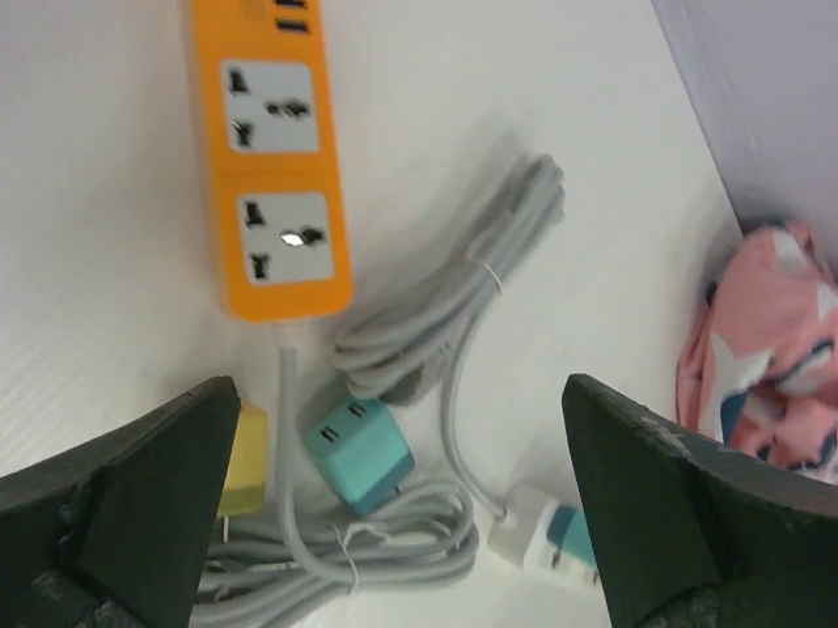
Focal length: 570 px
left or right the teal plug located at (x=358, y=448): left
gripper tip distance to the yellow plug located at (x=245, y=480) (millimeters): 124
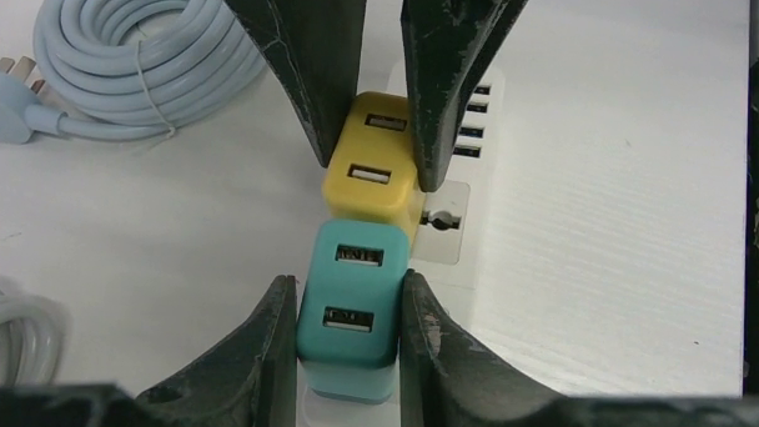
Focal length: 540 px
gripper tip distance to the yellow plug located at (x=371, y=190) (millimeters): 27
